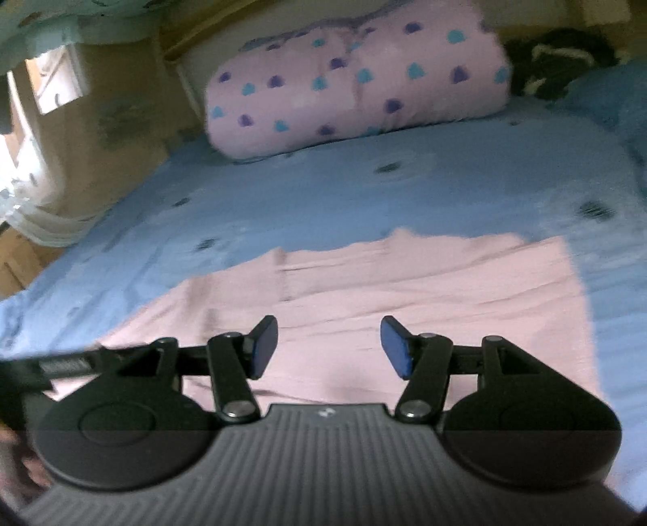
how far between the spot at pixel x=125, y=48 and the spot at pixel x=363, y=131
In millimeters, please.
It comes to 1225 millimeters.
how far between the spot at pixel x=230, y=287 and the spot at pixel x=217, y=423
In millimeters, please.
It comes to 327 millimeters.
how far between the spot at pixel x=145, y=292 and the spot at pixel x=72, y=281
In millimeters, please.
It comes to 452 millimeters.
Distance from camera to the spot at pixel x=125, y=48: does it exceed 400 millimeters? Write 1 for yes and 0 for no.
1
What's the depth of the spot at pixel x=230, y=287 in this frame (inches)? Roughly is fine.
Its depth is about 14 inches.
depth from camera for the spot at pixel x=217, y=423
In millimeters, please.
Around 53 millimeters.
